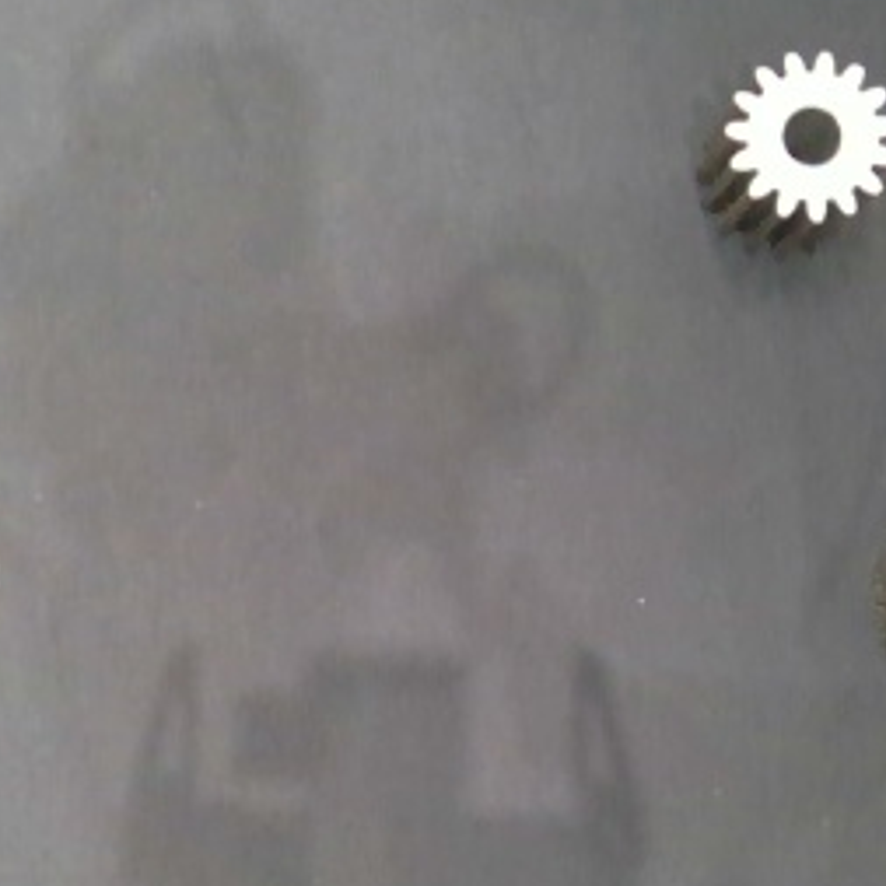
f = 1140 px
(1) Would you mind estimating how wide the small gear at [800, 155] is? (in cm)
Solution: 3.9 centimetres
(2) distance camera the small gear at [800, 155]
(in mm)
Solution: 295 millimetres
